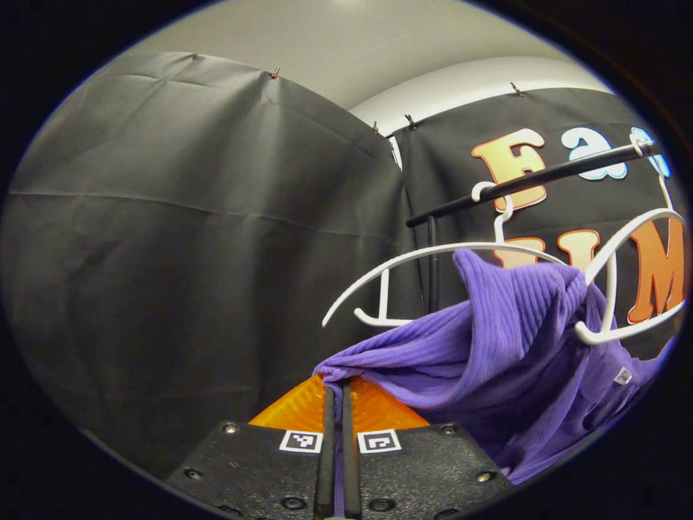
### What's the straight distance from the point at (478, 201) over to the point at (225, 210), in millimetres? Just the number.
424

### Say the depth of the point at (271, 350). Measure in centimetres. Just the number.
40.6

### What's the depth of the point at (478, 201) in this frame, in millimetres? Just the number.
259

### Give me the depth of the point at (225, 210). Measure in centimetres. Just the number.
38.8

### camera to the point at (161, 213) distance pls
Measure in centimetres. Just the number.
29.5

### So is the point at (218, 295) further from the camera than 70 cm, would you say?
no

